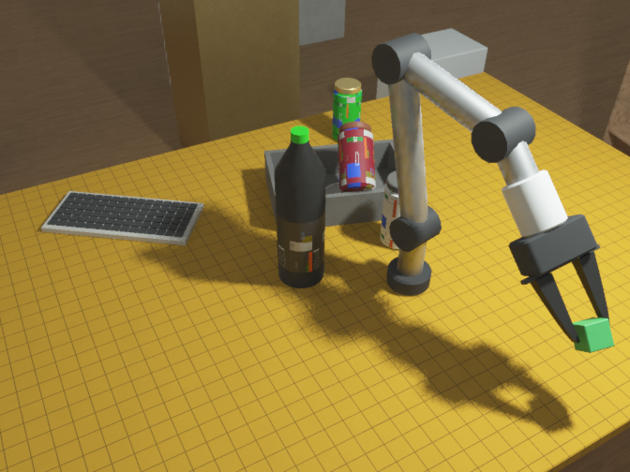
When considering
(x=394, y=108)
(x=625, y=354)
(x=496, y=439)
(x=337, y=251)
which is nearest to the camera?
(x=496, y=439)

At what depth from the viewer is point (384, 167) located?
148.1 cm

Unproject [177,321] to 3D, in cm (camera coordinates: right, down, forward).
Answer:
(-24.1, 15.0, 110.7)

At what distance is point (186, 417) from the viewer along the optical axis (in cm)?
95.6

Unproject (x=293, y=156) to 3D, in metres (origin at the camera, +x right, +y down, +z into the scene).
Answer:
(-0.034, -0.129, 1.017)

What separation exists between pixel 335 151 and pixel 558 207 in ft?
2.140

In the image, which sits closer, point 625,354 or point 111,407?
point 111,407

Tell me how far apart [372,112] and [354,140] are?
444mm

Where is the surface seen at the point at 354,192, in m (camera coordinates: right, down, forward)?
(0.082, -0.090, 1.284)

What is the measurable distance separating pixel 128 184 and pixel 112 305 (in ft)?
1.271

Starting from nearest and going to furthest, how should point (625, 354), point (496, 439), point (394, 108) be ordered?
point (496, 439), point (394, 108), point (625, 354)

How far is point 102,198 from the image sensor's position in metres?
1.367

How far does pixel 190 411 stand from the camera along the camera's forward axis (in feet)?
3.163

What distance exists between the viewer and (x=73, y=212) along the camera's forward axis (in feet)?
4.347

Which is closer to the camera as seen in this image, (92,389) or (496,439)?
(496,439)

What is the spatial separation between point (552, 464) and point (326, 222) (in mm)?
633

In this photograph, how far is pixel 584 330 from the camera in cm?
87.3

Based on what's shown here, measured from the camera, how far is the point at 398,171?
3.415 feet

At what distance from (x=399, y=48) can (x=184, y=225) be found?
597 millimetres

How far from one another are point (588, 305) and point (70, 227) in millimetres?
1021

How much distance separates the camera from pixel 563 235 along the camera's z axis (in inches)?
34.08

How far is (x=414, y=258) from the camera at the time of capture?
111.9 centimetres

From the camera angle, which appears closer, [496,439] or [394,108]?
[496,439]
